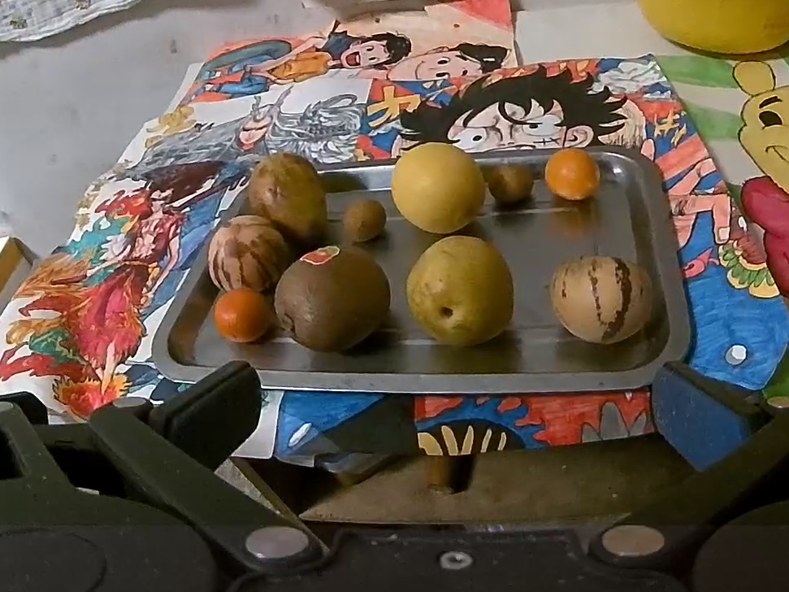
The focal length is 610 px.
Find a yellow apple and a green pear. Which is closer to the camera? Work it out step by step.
Yellow apple: pixel (437, 187), depth ≈ 36.7 cm
Green pear: pixel (459, 289), depth ≈ 28.2 cm
Compare the depths: 28.2 < 36.7
Closer to the camera: green pear
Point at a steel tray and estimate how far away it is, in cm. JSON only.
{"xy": [669, 246], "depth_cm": 32.9}
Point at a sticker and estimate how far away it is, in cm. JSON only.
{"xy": [321, 255], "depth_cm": 31.7}
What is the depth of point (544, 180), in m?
0.417
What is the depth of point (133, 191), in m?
0.472
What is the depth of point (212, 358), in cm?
33.5
